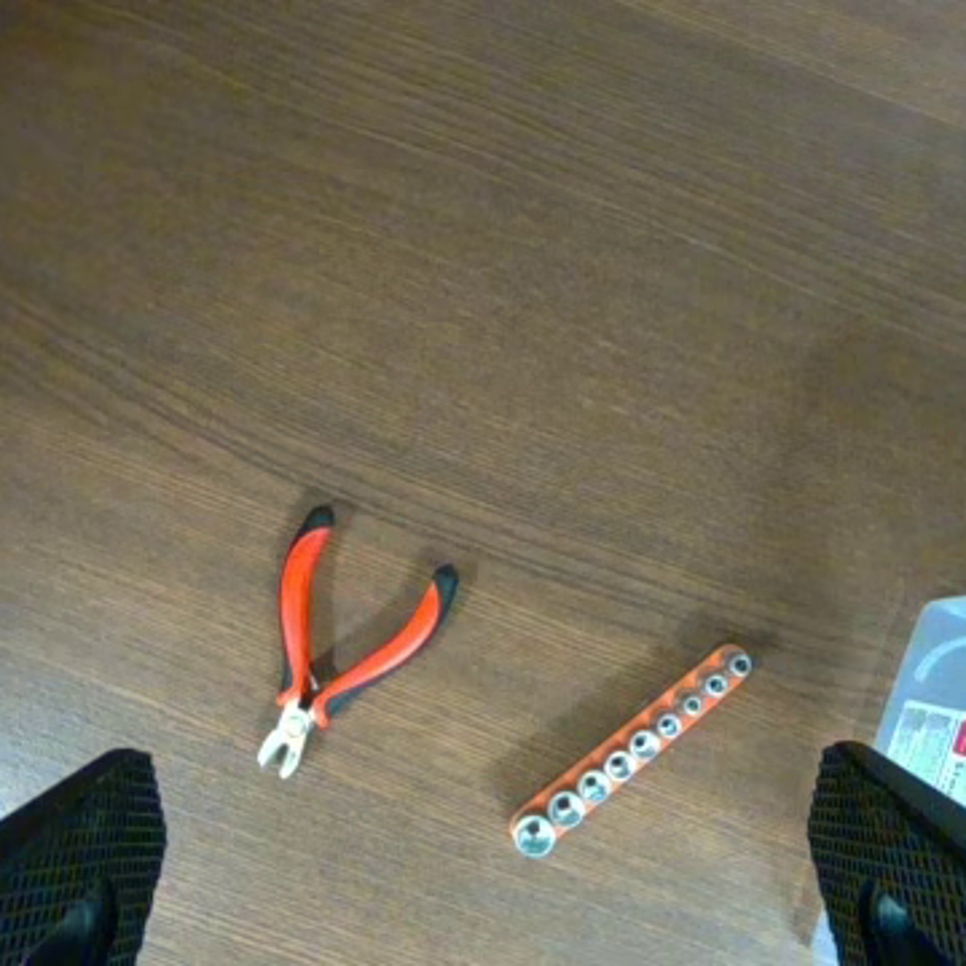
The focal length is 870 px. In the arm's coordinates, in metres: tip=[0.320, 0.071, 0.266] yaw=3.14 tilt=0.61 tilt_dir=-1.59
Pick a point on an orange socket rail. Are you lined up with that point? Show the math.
Orange socket rail: at (631, 749)
Going straight down, the gripper lands at: (483, 663)
Offset right in the image ≈ 0.062 m
Offset up in the image ≈ -0.035 m
Image right, in the arm's axes = (cos(yaw), sin(yaw)) = (cos(3.14), sin(3.14)) = (-1.000, 0.002)
Image up, in the arm's axes = (-sin(yaw), cos(yaw)) = (-0.002, -1.000)
Move = offset right · image right + offset up · image up = 0.062 · (-1.000, 0.002) + (-0.035) · (-0.002, -1.000) = (-0.062, 0.035) m
Goal = tip + move = (0.320, 0.071) + (-0.062, 0.035) = (0.258, 0.106) m
Length of the move = √((-0.062)² + 0.035²) = 0.071 m
Lined up (within 0.02 m)? 0.071 ≥ 0.02, so no
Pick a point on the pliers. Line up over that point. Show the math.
Pliers: at (309, 707)
Going straight down, the gripper lands at: (483, 663)
Offset right in the image ≈ -0.071 m
Offset up in the image ≈ -0.018 m
Image right, in the arm's axes = (cos(yaw), sin(yaw)) = (cos(3.14), sin(3.14)) = (-1.000, 0.002)
Image up, in the arm's axes = (-sin(yaw), cos(yaw)) = (-0.002, -1.000)
Move = offset right · image right + offset up · image up = -0.071 · (-1.000, 0.002) + (-0.018) · (-0.002, -1.000) = (0.071, 0.018) m
Goal = tip + move = (0.320, 0.071) + (0.071, 0.018) = (0.391, 0.089) m
Length of the move = √(0.071² + 0.018²) = 0.073 m
Already lined up (within 0.02 m)? 0.073 ≥ 0.02, so no
